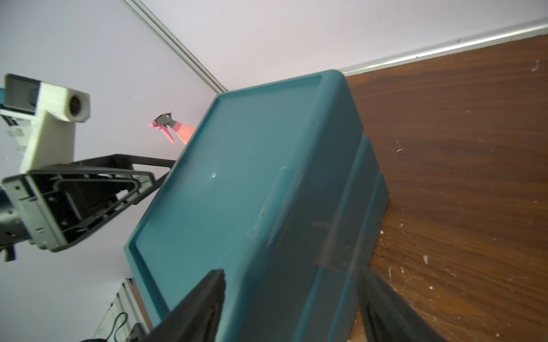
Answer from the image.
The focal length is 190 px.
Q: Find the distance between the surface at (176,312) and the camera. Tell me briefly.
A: Depth: 67 millimetres.
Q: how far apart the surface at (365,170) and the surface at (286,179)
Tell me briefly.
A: roughly 119 millimetres
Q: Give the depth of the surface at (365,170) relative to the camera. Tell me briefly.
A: About 201 millimetres from the camera.
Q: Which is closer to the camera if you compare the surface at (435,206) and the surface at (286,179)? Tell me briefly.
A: The surface at (286,179) is closer to the camera.
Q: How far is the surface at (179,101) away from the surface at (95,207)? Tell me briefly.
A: It comes to 655 millimetres.
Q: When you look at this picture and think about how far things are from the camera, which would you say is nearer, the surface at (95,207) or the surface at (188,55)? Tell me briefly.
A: The surface at (95,207), it seems.
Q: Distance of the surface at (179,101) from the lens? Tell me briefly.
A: It's about 737 millimetres away.
